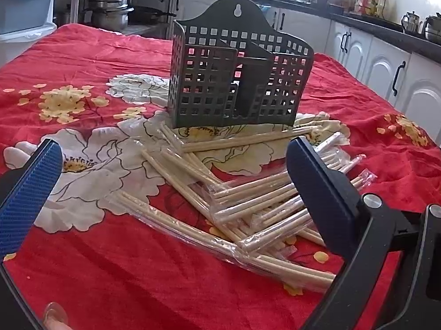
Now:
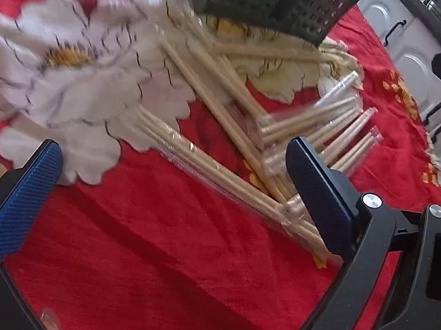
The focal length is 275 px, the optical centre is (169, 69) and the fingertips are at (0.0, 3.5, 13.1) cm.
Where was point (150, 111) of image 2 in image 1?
[127, 192]
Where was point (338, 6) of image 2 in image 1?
[297, 85]
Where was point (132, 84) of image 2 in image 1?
[115, 178]
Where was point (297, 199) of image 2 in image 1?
[254, 236]
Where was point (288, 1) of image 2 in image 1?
[246, 97]
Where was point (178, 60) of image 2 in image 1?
[152, 160]
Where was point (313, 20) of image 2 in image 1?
[277, 104]
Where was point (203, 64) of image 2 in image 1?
[171, 161]
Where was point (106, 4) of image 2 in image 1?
[97, 131]
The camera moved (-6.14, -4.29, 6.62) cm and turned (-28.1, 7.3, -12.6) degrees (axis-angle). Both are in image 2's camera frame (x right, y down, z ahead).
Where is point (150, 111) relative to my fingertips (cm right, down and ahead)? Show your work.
In image 1: (127, 192)
Lens distortion: too large to triangulate
Depth by eye ≈ 15.7 cm
Right of the camera = (x - centre x) × depth / focal length = (150 - 169) × 15.7 / 275 = -1.1 cm
Down from the camera = (y - centre y) × depth / focal length = (111 - 69) × 15.7 / 275 = 2.4 cm
From the fingertips = (right, down, depth) - fingertips = (-1.1, 2.4, 15.7) - (0.0, 3.5, 13.1) = (-1.1, -1.1, 2.6) cm
Between the fingers? no
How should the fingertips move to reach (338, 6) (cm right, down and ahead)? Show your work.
In image 1: (297, 85)
Lens distortion: too large to triangulate
Depth by eye ≈ 26.2 cm
Right of the camera ≈ 19.1 cm
Down from the camera ≈ -7.1 cm
From the fingertips = (right, down, depth) - fingertips = (19.1, -7.1, 26.2) - (0.0, 3.5, 13.1) = (19.1, -10.6, 13.1) cm
Between the fingers? no
